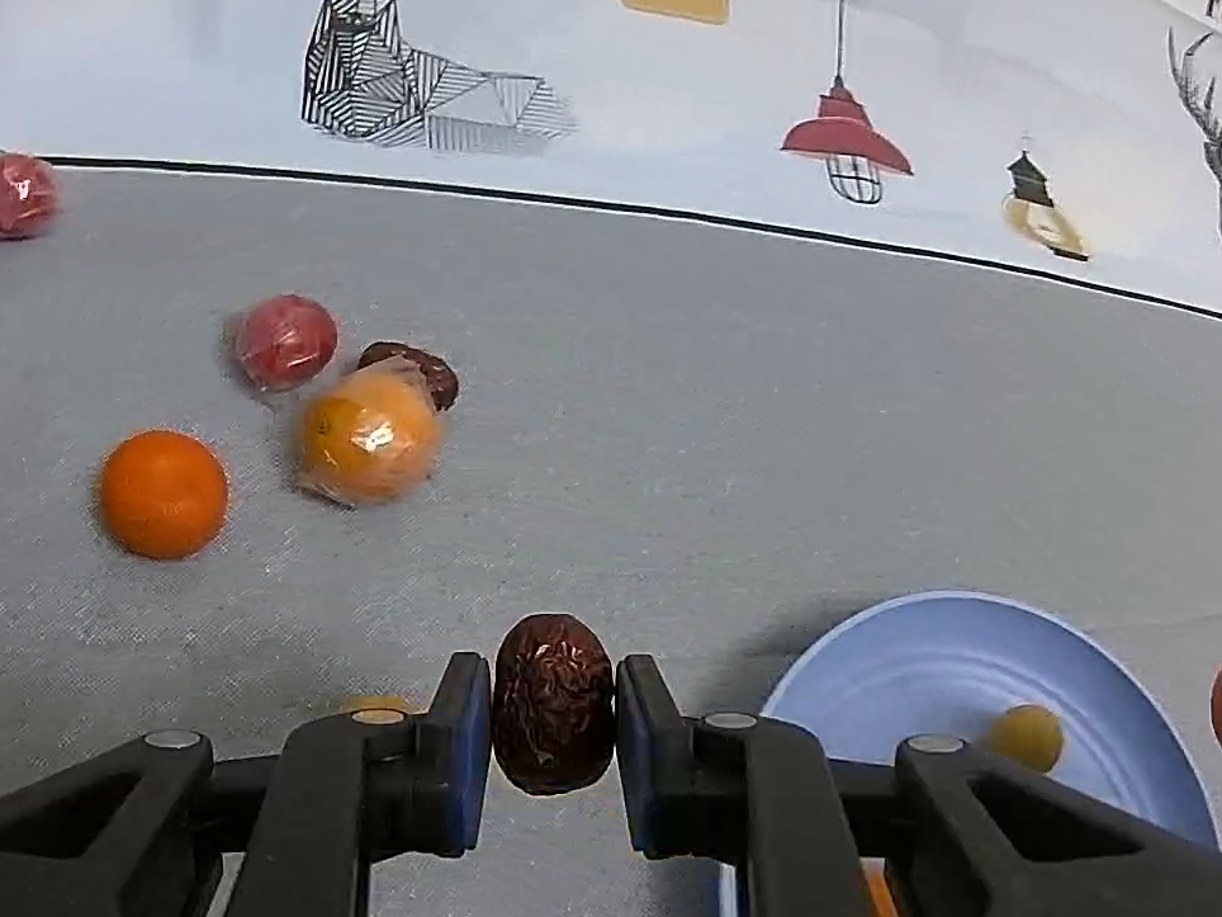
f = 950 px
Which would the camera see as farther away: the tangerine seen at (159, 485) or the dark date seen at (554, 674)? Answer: the tangerine
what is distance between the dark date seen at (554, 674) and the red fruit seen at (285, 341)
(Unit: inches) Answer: roughly 7.0 inches
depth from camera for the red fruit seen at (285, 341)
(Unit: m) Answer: roughly 0.290 meters
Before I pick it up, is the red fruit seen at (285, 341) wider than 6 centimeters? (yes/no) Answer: no
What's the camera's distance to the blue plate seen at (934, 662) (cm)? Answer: roughly 29.5 centimeters
